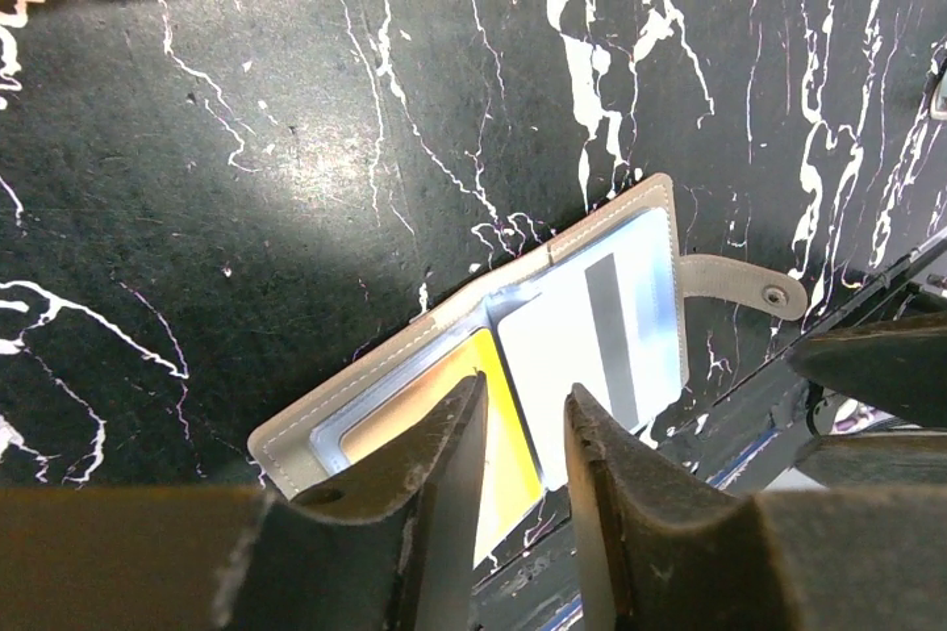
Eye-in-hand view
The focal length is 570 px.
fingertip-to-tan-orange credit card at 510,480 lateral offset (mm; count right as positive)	-5
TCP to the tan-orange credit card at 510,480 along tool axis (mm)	6
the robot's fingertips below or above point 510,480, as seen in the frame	above
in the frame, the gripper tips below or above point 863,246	below
